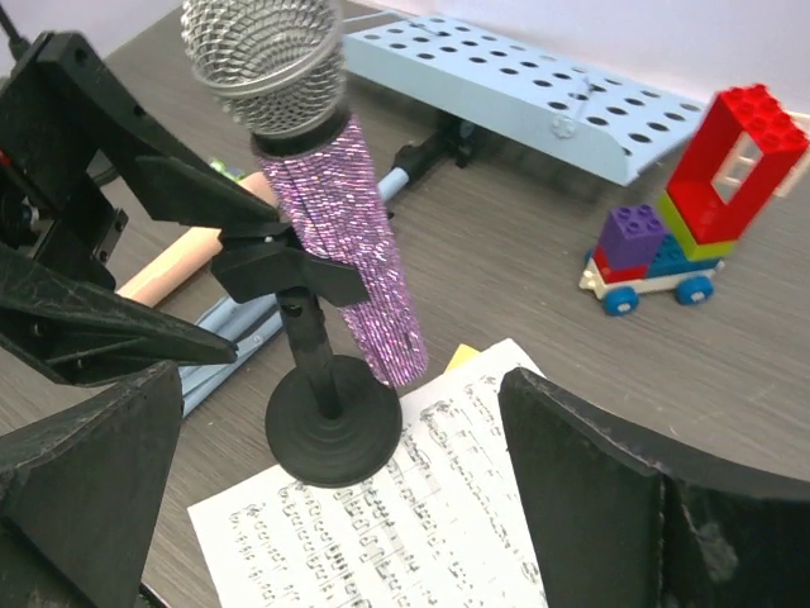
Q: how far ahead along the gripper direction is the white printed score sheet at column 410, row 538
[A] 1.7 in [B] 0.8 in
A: [A]
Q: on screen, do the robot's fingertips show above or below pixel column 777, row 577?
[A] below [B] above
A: [B]
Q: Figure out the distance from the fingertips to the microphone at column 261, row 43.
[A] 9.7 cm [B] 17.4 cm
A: [A]
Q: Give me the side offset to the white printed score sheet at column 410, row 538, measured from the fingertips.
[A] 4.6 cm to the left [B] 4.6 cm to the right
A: [B]
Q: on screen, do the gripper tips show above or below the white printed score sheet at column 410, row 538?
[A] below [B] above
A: [B]
